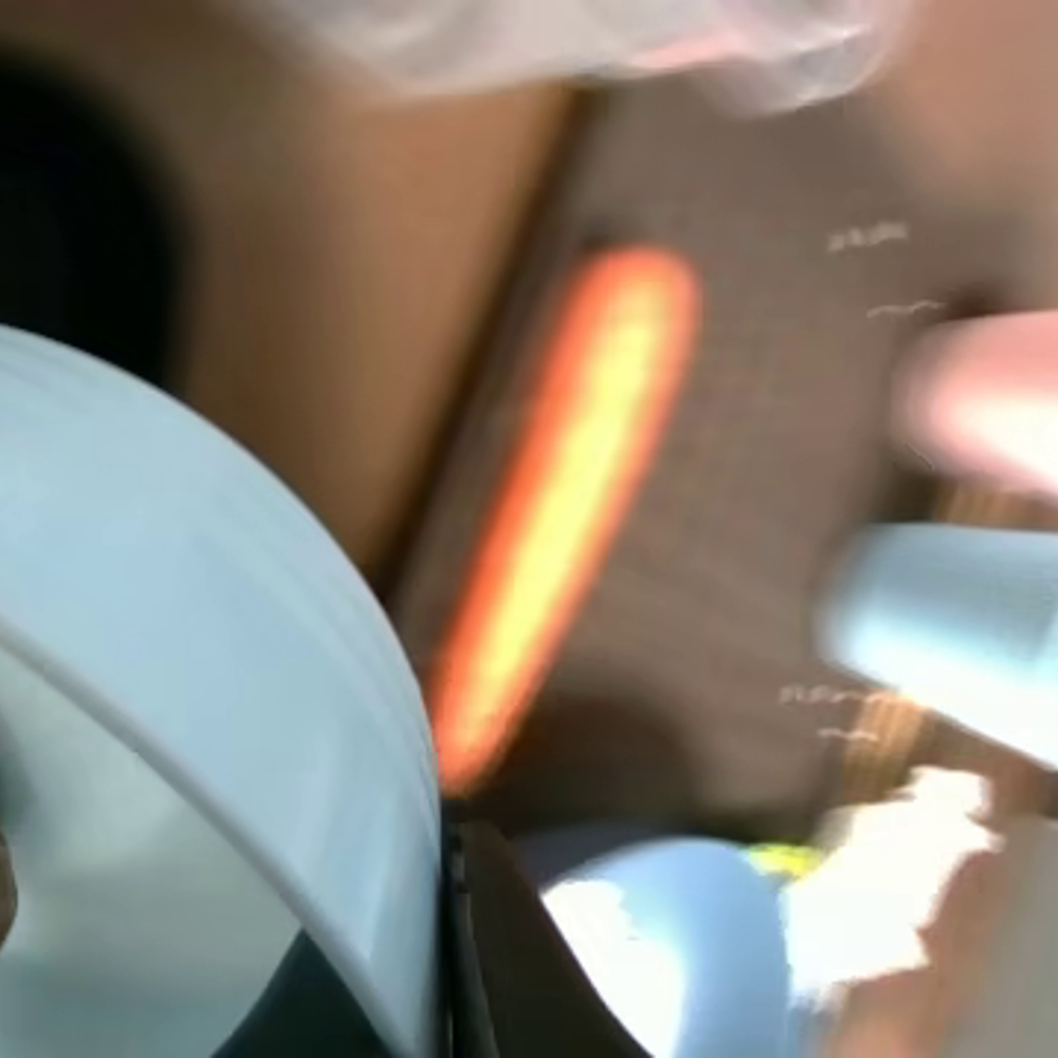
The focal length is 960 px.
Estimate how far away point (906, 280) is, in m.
0.345
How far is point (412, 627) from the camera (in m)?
0.237
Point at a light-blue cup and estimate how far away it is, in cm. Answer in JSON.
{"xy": [1030, 630], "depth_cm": 28.6}
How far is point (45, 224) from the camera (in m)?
0.171
